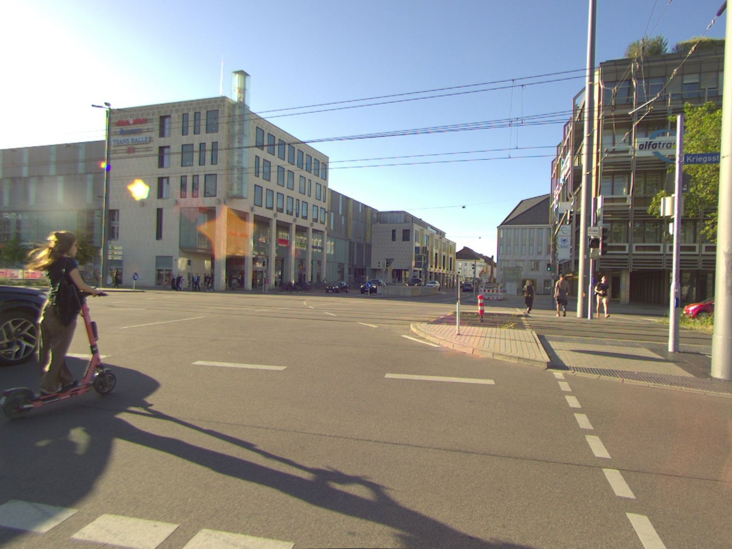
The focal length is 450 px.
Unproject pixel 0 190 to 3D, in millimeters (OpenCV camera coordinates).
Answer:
(-50459, -11143, 61434)

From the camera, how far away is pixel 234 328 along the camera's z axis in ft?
33.3

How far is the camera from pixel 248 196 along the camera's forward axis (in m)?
55.4

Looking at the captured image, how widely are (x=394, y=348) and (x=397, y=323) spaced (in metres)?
3.43

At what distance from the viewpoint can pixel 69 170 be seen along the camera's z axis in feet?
189

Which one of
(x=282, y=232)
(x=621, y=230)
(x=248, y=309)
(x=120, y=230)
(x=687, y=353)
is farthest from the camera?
(x=282, y=232)

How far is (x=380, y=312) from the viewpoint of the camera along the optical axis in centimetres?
1536

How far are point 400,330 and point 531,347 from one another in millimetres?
3212

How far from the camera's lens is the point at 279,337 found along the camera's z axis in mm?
9010

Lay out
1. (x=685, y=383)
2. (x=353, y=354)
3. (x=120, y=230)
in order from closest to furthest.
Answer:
(x=685, y=383) → (x=353, y=354) → (x=120, y=230)

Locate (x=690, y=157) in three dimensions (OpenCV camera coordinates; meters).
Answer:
(4.81, -1.66, 6.77)

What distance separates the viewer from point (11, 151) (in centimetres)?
6075

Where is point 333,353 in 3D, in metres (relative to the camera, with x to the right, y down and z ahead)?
(-0.55, 1.28, 7.55)

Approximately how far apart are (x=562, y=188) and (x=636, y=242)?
384 inches

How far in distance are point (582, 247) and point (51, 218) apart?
6398 cm

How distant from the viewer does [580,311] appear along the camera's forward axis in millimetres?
18984

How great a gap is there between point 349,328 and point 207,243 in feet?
154

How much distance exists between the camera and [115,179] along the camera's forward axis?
55058 mm

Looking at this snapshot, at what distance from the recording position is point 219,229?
50.6 m

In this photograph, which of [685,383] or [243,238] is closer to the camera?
[685,383]

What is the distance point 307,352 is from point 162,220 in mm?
51334

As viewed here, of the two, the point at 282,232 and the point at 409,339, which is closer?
the point at 409,339

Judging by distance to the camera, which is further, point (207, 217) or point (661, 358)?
point (207, 217)
